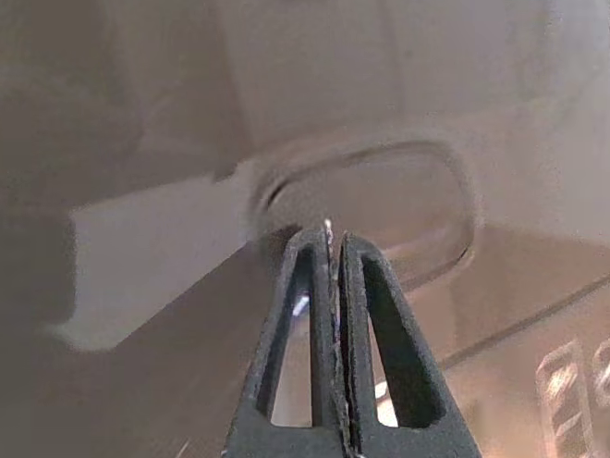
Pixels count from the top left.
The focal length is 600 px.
farther from viewpoint point (242, 237) vs the oval release button at (407, 191) ... The oval release button at (407, 191)
farther from lens, point (36, 449) or point (422, 300) ... Point (422, 300)
viewer distance to point (229, 19) ... 13.4 cm
